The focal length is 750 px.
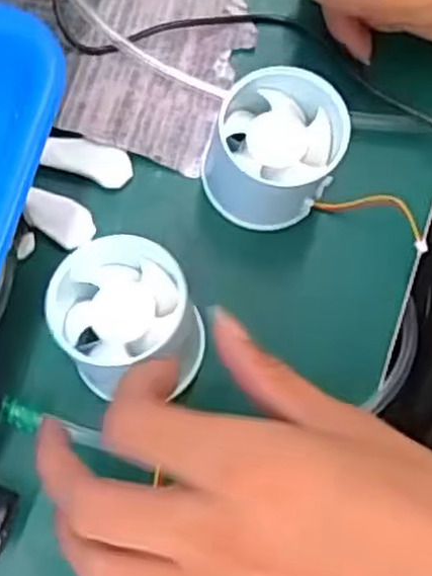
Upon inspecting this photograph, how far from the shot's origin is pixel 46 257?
0.324 m

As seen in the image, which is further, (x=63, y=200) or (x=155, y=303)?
(x=63, y=200)

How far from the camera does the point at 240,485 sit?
21.1 cm

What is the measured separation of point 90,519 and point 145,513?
0.018m

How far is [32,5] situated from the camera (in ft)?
1.150

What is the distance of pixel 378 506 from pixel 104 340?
115mm

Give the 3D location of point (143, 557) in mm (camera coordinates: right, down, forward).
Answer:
(-22, 80, 226)

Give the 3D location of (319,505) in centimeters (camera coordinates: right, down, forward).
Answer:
(2.6, 5.7, 20.8)

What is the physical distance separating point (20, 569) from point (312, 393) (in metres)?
0.143

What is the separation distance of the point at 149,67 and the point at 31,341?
140 mm

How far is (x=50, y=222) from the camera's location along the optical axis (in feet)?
1.069

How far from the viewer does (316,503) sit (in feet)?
0.682

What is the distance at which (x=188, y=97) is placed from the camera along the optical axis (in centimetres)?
34.7

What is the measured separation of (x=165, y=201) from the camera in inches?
13.38

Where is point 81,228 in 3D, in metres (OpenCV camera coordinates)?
(-0.060, -0.026, 0.325)

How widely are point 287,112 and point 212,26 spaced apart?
0.248 ft

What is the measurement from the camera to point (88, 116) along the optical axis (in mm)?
334

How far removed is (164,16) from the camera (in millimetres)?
357

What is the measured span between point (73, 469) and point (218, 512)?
0.174 feet
